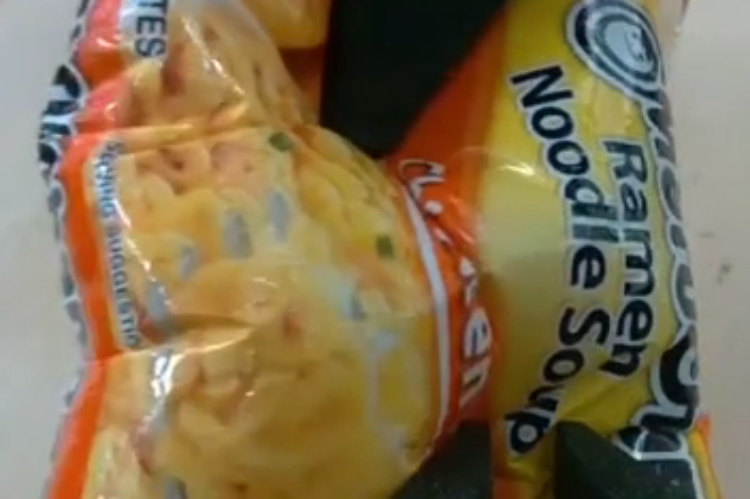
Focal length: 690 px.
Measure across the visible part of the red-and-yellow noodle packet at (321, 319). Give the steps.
True size ≈ 8.4 cm
Opposite edges: (70, 312), (694, 330)
Apparent size = √((694 − 70)² + (330 − 312)²) = 624 px
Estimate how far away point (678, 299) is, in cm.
10.2
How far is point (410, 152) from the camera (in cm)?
10.4
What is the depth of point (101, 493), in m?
0.074
